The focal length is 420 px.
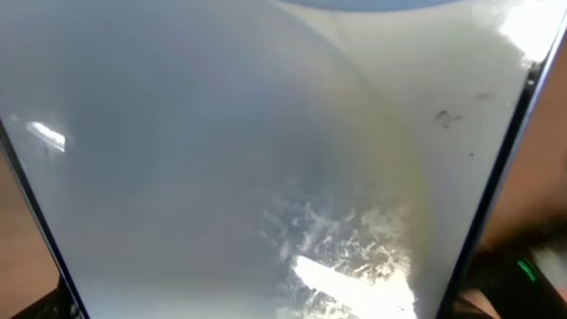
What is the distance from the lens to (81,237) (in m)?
0.07

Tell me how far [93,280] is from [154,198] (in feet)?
0.08

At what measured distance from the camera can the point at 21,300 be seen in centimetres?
14.6

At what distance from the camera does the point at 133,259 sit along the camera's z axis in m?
0.08

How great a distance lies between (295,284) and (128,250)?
0.101 feet

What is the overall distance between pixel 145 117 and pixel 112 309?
0.144ft

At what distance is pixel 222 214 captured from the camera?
0.232ft

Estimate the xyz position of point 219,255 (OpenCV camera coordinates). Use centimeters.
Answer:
(-1.1, 1.7, 7.5)

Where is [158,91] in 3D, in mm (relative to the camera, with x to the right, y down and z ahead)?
(-18, -10, 60)

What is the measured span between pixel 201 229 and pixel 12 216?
0.07 m

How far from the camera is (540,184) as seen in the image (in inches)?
10.80

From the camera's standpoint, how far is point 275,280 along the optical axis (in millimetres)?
78

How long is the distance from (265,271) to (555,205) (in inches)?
13.12

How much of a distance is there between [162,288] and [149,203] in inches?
0.77

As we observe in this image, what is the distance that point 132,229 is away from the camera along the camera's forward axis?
0.07 metres

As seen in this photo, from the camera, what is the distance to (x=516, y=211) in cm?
30.5

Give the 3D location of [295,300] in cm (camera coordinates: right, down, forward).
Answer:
(0.2, 2.7, 8.1)

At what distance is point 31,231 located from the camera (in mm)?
117
